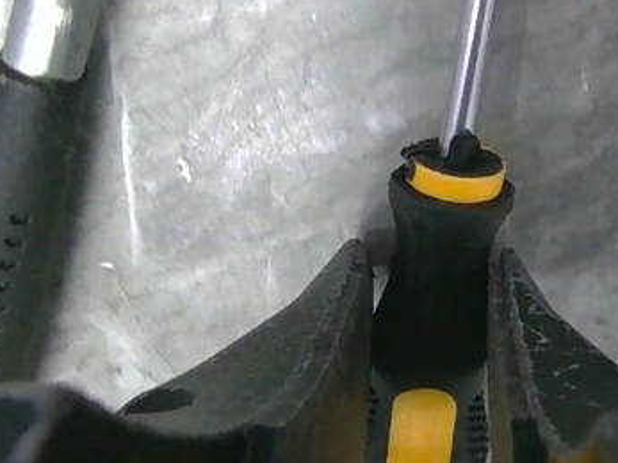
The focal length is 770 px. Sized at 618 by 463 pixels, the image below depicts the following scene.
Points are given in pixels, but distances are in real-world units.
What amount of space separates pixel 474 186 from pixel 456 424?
0.047 m

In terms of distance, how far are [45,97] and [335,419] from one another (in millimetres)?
73

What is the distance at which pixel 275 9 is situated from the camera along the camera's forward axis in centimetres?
13.2

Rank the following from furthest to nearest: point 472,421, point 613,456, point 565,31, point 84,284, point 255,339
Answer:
point 84,284 → point 472,421 → point 565,31 → point 255,339 → point 613,456

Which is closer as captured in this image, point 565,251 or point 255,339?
point 255,339

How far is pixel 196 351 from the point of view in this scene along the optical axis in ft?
0.582

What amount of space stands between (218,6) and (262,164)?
0.030 metres

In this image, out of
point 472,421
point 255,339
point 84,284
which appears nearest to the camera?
point 255,339

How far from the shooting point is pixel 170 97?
0.145 m

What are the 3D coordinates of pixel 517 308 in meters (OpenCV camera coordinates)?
(0.029, 0.011, 0.106)

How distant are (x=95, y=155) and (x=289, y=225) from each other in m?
0.038

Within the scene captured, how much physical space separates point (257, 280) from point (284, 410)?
89mm

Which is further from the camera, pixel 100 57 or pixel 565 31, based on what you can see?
pixel 100 57

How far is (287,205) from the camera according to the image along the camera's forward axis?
0.152 meters

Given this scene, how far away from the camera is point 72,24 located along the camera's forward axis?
129 millimetres

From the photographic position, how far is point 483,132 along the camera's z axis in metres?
0.136

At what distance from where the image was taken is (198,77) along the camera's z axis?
0.141 meters

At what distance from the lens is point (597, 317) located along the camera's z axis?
0.502 ft

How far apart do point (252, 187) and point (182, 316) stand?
0.120 feet

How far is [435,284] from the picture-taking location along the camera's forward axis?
5.14 inches

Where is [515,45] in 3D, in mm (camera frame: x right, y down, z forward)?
(35, -32, 126)

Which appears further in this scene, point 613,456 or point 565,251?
point 565,251

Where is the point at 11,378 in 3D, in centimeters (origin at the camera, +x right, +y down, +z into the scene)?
(-5.8, 2.9, 17.2)
